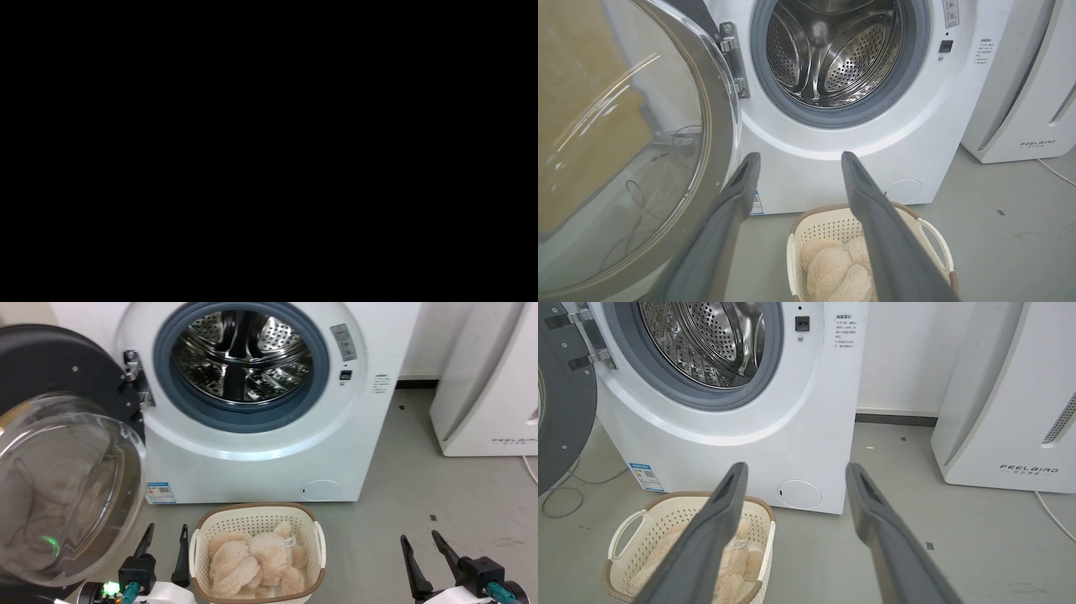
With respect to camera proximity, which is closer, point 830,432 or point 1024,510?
point 830,432

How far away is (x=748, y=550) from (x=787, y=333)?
433mm

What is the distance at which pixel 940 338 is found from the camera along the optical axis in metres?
0.804

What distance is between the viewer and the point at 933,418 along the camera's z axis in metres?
0.982

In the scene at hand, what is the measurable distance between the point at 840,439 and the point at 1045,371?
1.406 ft

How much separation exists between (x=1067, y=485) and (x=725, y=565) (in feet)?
2.966

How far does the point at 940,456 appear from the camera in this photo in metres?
0.790

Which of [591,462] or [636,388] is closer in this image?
[636,388]

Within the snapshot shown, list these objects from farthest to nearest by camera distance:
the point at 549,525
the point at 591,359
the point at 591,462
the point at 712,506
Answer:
the point at 591,462, the point at 549,525, the point at 591,359, the point at 712,506

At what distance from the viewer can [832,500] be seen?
614mm

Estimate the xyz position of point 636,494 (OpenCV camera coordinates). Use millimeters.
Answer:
(-552, 132, 751)

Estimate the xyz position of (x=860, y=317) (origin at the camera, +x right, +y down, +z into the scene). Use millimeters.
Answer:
(77, -194, 357)

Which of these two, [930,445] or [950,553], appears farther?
[930,445]

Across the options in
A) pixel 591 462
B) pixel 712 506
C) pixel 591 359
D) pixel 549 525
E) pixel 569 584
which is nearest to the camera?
pixel 712 506

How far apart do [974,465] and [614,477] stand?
45.09 inches

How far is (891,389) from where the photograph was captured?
93.3cm

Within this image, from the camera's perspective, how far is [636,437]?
22.85 inches

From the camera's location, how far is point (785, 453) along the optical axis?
1.768 feet

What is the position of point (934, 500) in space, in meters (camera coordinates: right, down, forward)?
(0.366, 0.135, 0.720)

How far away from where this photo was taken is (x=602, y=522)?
0.666 metres

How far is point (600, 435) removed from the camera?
40.95 inches

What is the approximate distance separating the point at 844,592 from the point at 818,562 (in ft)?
0.287

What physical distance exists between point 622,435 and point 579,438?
5.07 inches
